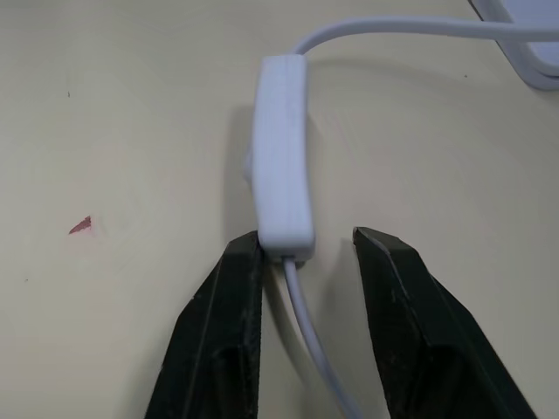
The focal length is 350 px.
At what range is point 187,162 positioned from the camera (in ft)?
0.38

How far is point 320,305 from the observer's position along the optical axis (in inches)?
3.93

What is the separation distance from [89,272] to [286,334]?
0.197 ft

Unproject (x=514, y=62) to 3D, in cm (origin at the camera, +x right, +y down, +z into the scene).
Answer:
(10.8, -6.7, 15.4)

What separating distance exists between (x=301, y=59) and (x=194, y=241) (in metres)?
0.06

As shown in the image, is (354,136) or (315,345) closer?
(315,345)

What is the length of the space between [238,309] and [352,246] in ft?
0.18

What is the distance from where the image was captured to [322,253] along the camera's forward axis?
10.7cm

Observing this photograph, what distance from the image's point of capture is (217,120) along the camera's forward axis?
0.12 meters

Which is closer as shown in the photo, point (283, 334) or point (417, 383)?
point (417, 383)

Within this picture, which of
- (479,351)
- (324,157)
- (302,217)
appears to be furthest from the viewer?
(324,157)

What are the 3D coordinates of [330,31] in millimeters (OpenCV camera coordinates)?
(19, -62, 120)

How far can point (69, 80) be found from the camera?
125 mm

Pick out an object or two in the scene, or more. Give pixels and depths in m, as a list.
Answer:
- switch (281,157): 0.091 m

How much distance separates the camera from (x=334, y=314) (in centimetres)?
9.9

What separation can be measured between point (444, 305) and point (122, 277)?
3.35 inches

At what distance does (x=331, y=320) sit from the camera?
0.10m

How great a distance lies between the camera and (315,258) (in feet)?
0.35
